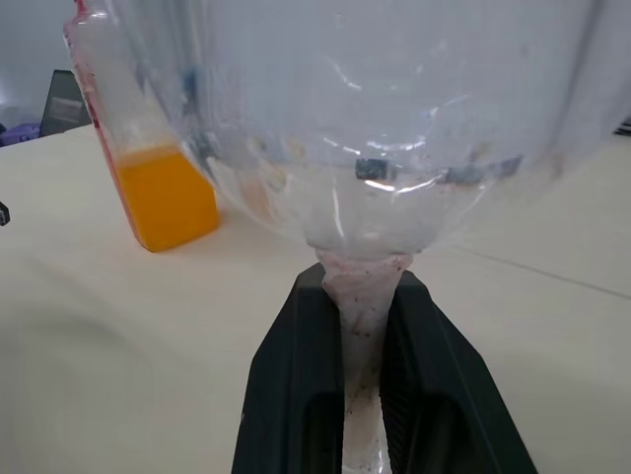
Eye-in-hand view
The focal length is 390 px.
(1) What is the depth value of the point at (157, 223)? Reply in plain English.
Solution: Maybe 24.2 centimeters.
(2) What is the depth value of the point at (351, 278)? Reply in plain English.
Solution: Maybe 6.8 centimeters.
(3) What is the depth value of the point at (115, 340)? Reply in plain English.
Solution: Maybe 18.7 centimeters.
